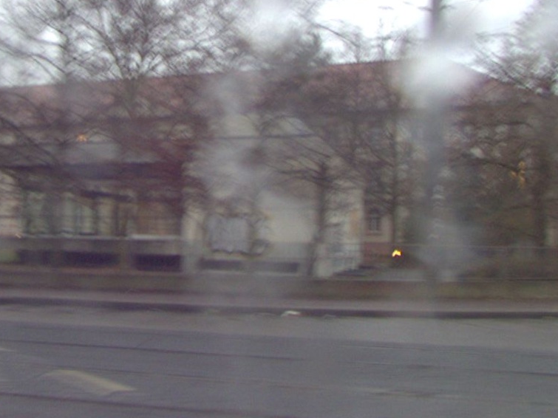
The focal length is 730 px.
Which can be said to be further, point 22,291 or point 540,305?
point 540,305

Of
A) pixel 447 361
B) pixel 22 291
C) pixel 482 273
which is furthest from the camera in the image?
pixel 482 273

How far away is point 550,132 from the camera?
21.4 metres

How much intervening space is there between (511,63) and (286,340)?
14324mm

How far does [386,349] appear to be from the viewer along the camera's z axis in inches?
401

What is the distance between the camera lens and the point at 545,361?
994 cm

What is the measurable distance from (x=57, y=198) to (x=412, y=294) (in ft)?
34.9

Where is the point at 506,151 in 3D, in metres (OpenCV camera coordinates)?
(7.27, -1.81, 26.75)

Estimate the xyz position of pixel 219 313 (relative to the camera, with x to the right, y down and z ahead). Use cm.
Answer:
(-125, 207, 1516)

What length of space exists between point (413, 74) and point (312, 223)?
2283 centimetres

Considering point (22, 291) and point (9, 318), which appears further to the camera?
point (22, 291)

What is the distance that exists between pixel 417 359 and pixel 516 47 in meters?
17.0

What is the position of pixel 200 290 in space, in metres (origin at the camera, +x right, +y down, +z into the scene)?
(-1.87, 1.88, 17.47)

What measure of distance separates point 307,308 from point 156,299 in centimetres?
316

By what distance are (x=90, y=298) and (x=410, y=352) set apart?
7712mm

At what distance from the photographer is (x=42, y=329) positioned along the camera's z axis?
34.9 feet

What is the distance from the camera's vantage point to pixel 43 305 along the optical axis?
14.6 metres

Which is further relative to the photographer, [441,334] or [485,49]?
[485,49]

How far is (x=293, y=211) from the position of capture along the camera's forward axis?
2761 centimetres

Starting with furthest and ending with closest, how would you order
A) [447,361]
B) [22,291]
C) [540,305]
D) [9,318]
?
[540,305] → [22,291] → [9,318] → [447,361]

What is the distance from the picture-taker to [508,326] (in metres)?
14.4

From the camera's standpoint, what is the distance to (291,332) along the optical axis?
38.4ft

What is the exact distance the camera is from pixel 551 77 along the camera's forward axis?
21669 millimetres
